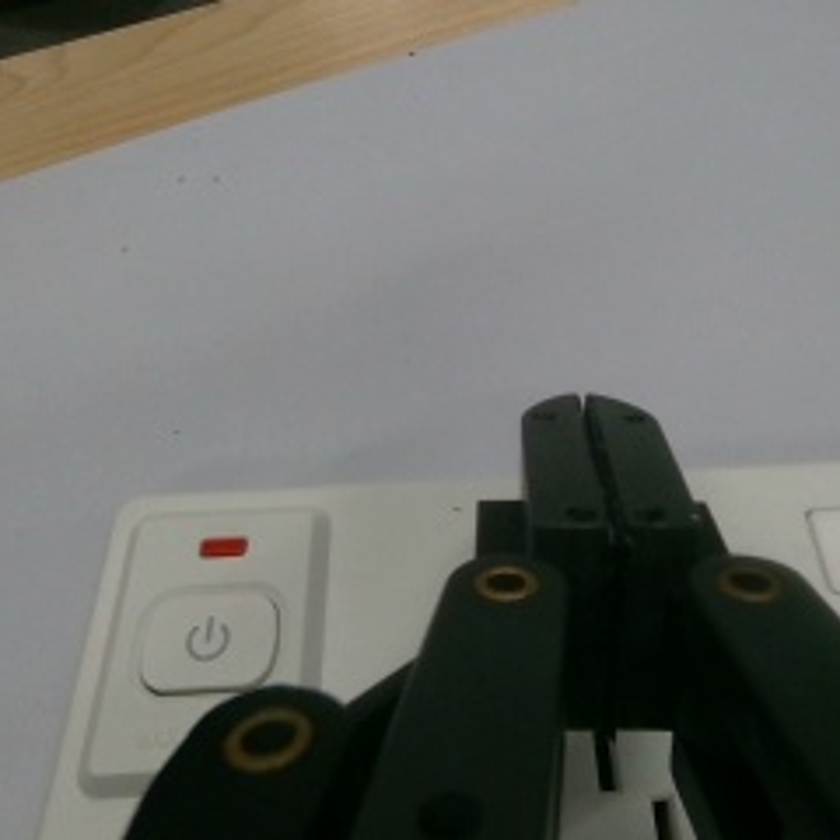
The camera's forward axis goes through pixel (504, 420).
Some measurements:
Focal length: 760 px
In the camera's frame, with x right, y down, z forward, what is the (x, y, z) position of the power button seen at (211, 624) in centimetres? (-4.0, 2.8, 10.3)
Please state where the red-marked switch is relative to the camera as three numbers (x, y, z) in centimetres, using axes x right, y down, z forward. (-4.1, 1.8, 10.9)
